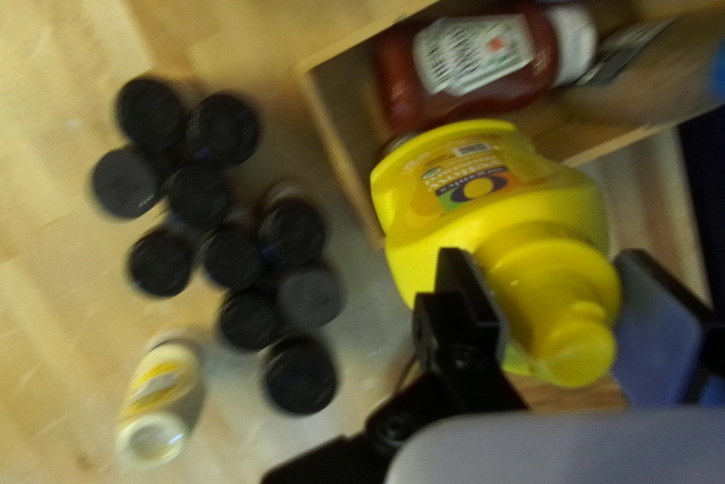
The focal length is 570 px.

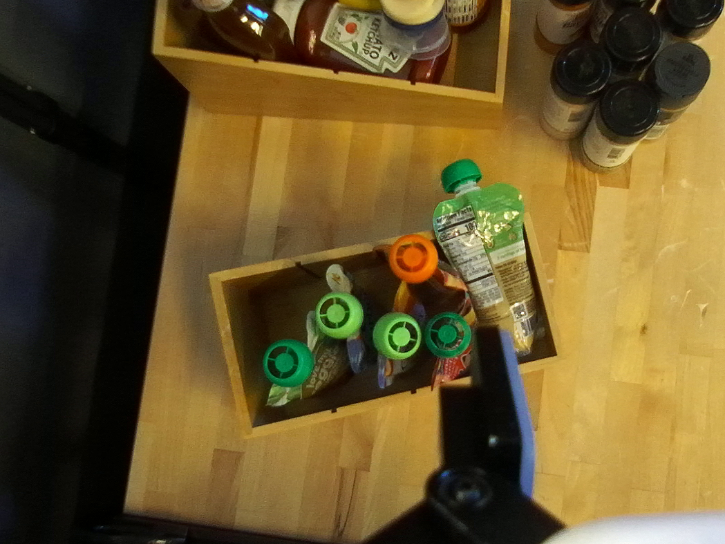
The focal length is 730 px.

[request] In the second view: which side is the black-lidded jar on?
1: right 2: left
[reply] 1
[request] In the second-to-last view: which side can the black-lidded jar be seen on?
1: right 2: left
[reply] 2
